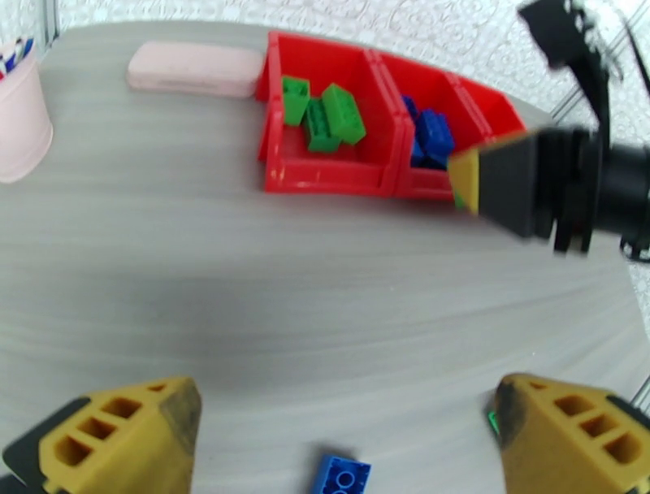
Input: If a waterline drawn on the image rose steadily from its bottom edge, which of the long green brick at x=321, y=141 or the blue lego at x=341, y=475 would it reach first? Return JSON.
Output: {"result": "the blue lego"}
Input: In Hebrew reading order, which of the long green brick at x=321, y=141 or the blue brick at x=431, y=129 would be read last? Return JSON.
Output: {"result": "the long green brick"}
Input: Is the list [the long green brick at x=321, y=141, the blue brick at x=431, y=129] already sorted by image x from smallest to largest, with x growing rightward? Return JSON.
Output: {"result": "yes"}
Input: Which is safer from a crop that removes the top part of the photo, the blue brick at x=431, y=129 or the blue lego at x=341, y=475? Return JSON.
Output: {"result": "the blue lego"}
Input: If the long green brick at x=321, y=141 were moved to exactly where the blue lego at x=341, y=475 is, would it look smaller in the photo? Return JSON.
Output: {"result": "no"}
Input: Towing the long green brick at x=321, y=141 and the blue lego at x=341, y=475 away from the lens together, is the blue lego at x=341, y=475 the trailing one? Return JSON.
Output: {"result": "yes"}
